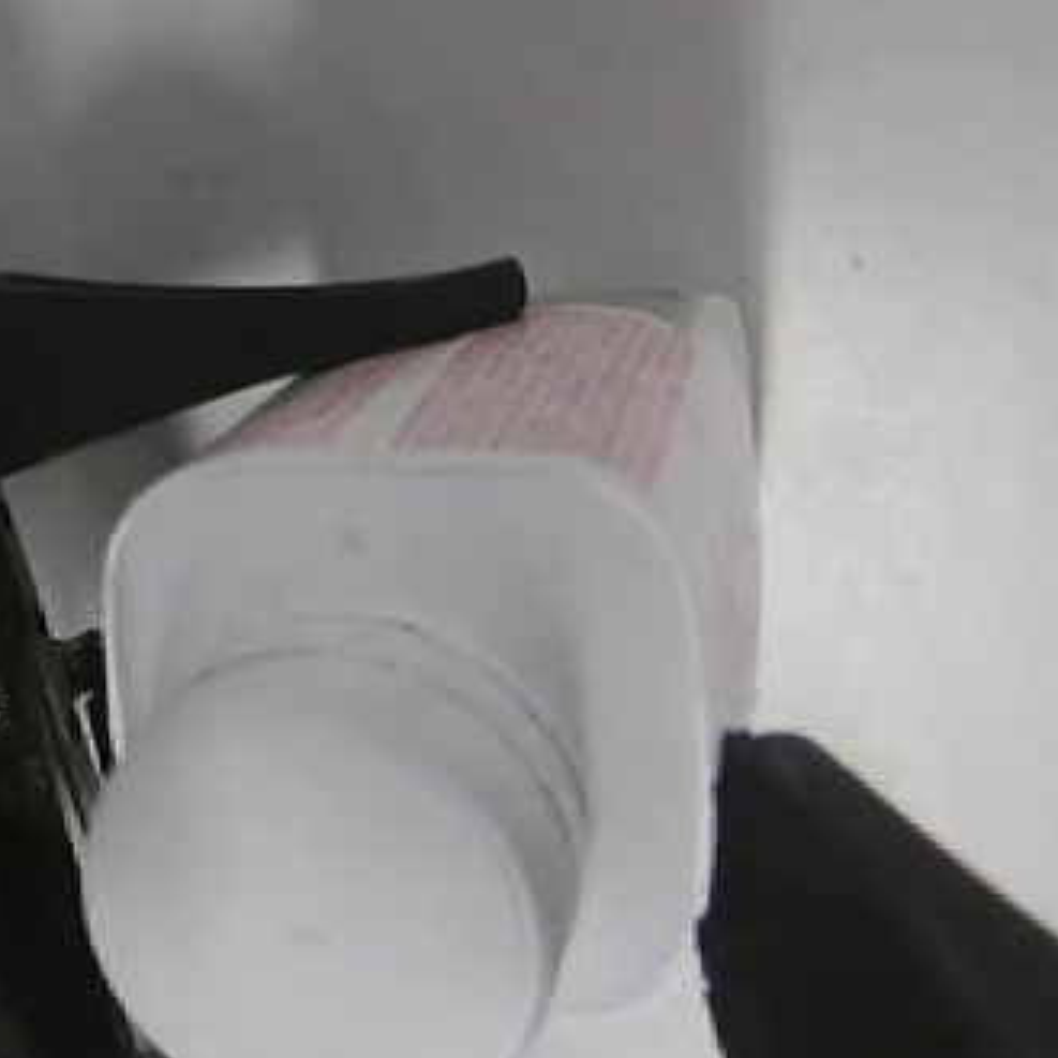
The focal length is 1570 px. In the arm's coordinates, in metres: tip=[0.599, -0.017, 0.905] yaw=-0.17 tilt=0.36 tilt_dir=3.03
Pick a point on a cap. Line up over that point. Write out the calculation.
Cap: at (329, 924)
Spot straight below the gripper: (336, 857)
Offset right in the picture ≈ 0.002 m
Offset up in the picture ≈ -0.001 m
Picture right, in the arm's axes = (cos(yaw), sin(yaw)) = (cos(-0.17), sin(-0.17)) = (0.986, -0.169)
Picture up, in the arm's axes = (-sin(yaw), cos(yaw)) = (0.169, 0.986)
Move = offset right × picture right + offset up × picture up = 0.002 × (0.986, -0.169) + (-0.001) × (0.169, 0.986) = (0.002, -0.001) m
Target = tip + move = (0.599, -0.017) + (0.002, -0.001) = (0.601, -0.018) m
Length of the move = √(0.002² + (-0.001)²) = 0.002 m
Lined up to begin with (within 0.02 m)? 0.002 < 0.02, so yes
